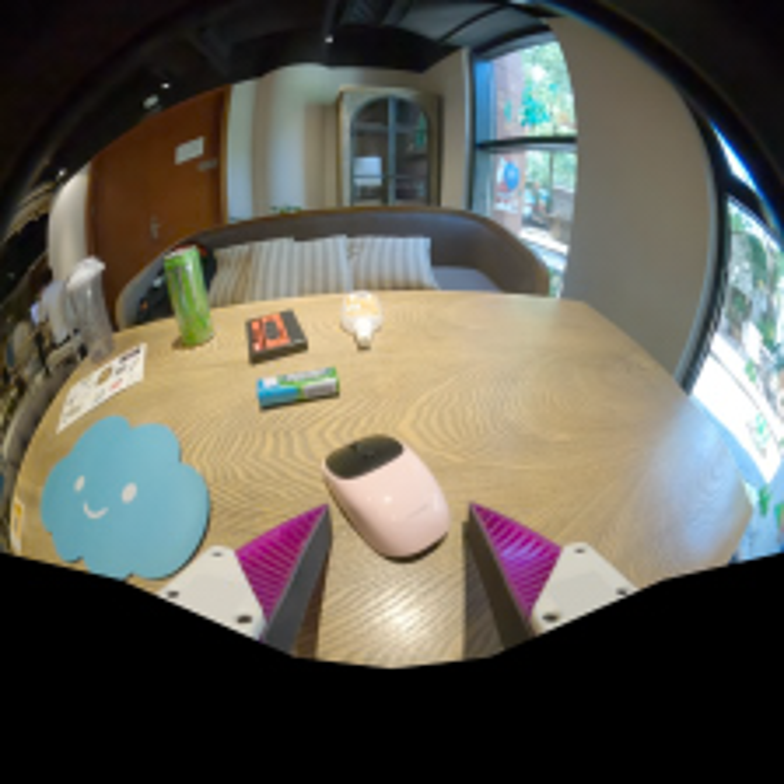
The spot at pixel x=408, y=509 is 25 mm above the table.
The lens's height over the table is 196 mm.
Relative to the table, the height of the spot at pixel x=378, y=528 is 21 mm.
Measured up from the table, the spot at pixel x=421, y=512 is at 24 mm.
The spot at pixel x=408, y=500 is 27 mm above the table.
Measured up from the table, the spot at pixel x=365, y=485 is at 29 mm.
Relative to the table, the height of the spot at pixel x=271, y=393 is 18 mm.
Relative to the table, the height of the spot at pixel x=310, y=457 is 0 mm.
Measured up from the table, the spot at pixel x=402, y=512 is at 25 mm.
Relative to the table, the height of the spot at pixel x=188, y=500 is 0 mm.
